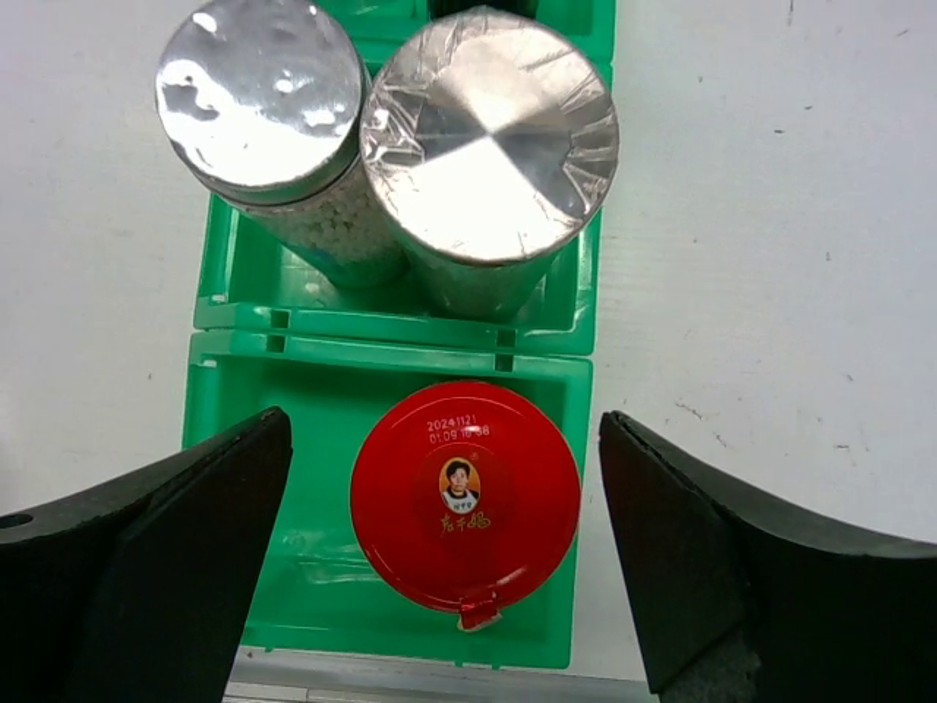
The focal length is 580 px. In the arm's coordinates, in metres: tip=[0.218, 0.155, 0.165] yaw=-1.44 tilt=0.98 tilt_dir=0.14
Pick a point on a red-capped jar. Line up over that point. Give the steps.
Red-capped jar: at (466, 476)
Going straight down, the gripper lands at: (446, 422)
Gap right in the picture ≈ 0.006 m
Gap up in the picture ≈ -0.015 m
Picture right, in the arm's axes = (cos(yaw), sin(yaw)) = (cos(-1.44), sin(-1.44)) = (0.130, -0.991)
Picture up, in the arm's axes = (-sin(yaw), cos(yaw)) = (0.991, 0.130)
Move = gap right * picture right + gap up * picture up = 0.006 * (0.130, -0.991) + (-0.015) * (0.991, 0.130) = (-0.014, -0.008) m
Target = tip + move = (0.218, 0.155) + (-0.014, -0.008) = (0.204, 0.147) m
Length of the move = sqrt((-0.014)^2 + (-0.008)^2) = 0.016 m
Lined up before moving (within 0.02 m)? 0.016 < 0.02, so yes
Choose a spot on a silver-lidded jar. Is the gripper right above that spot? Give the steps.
Silver-lidded jar: at (261, 79)
Going straight down, the gripper lands at: (446, 422)
Gap right in the picture ≈ -0.050 m
Gap up in the picture ≈ 0.090 m
Picture right, in the arm's axes = (cos(yaw), sin(yaw)) = (cos(-1.44), sin(-1.44)) = (0.130, -0.991)
Picture up, in the arm's axes = (-sin(yaw), cos(yaw)) = (0.991, 0.130)
Move = gap right * picture right + gap up * picture up = -0.050 * (0.130, -0.991) + 0.090 * (0.991, 0.130) = (0.083, 0.061) m
Target = tip + move = (0.218, 0.155) + (0.083, 0.061) = (0.301, 0.216) m
Length of the move = sqrt(0.083^2 + 0.061^2) = 0.103 m
Lined up (within 0.02 m)? 0.103 >= 0.02, so no
